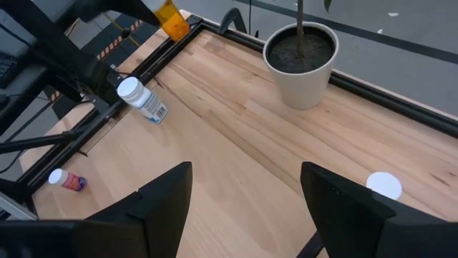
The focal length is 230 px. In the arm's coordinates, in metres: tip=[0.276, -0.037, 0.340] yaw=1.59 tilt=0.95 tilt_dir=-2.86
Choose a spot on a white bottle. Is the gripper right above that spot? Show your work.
White bottle: at (136, 94)
Spot straight below the gripper: (295, 231)
Offset right in the picture ≈ -0.209 m
Offset up in the picture ≈ 0.201 m
Picture right, in the arm's axes = (cos(yaw), sin(yaw)) = (cos(1.59), sin(1.59)) = (-0.019, 1.000)
Picture up, in the arm's axes = (-sin(yaw), cos(yaw)) = (-1.000, -0.019)
Move = offset right × picture right + offset up × picture up = -0.209 × (-0.019, 1.000) + 0.201 × (-1.000, -0.019) = (-0.197, -0.213) m
Target = tip + move = (0.276, -0.037) + (-0.197, -0.213) = (0.079, -0.250) m
Distance to move = √((-0.197)² + (-0.213)²) = 0.290 m
Lined up (within 0.02 m)? 0.290 ≥ 0.02, so no
